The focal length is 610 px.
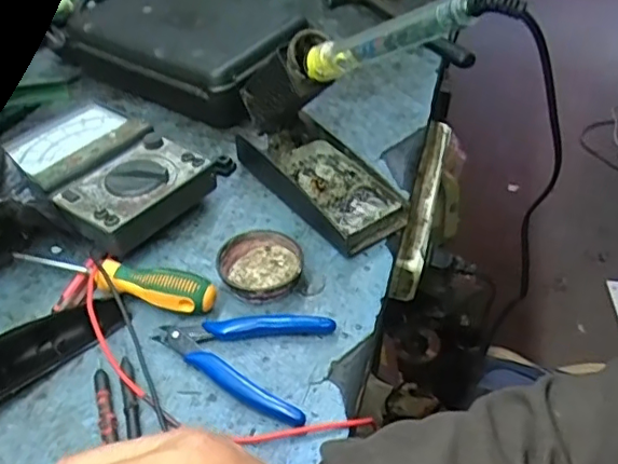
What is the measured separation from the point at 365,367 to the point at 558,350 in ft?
3.799

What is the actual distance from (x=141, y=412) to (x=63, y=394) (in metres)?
0.057

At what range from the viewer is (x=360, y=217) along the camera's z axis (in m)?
0.510

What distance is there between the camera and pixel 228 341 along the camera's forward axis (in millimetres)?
426

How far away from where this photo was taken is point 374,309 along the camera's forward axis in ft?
1.458

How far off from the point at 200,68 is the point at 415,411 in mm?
901

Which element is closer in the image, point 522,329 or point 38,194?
point 38,194

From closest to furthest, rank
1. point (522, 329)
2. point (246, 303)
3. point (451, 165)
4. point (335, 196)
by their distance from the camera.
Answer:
point (246, 303) < point (335, 196) < point (522, 329) < point (451, 165)

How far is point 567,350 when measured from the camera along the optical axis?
1417 millimetres

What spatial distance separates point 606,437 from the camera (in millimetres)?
315

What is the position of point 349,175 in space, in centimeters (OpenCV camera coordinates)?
(3.7, -5.0, 54.6)

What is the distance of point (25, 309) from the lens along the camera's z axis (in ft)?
1.485

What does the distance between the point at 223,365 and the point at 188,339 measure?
0.036 m

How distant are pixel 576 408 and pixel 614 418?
1.9 cm

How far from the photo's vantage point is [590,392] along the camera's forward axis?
1.128 ft

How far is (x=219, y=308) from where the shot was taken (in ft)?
1.489

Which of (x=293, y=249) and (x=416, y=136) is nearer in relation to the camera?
(x=293, y=249)

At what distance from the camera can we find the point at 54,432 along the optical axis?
1.251 ft

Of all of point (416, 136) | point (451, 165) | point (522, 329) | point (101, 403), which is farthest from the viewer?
point (451, 165)

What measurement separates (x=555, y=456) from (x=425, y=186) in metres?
0.327

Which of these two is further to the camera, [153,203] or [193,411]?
[153,203]

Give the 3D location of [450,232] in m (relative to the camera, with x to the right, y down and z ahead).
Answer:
(0.356, 0.001, 1.543)

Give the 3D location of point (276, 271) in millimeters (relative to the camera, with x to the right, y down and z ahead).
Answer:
(-25, 30, 467)
